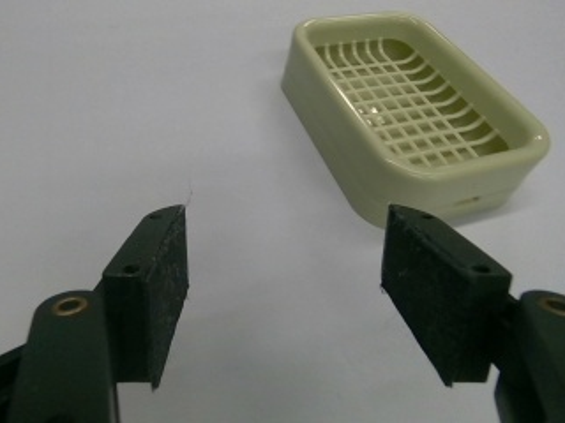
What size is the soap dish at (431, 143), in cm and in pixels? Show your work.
Actual size ≈ 12.9 cm
Edges: (295, 29), (493, 207)
Apparent size = √((493 − 295)² + (207 − 29)²) = 266 px
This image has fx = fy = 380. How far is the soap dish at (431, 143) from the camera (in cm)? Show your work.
Distance = focal length × actual size ÷ apparent size = 380 × 12.9 ÷ 266 = 18.4 cm
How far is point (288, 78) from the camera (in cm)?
20.6
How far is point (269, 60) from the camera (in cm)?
23.3
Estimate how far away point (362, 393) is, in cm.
12.5
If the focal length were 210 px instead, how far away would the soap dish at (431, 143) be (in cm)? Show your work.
Distance = focal length × actual size ÷ apparent size = 210 × 12.9 ÷ 266 = 10.2 cm
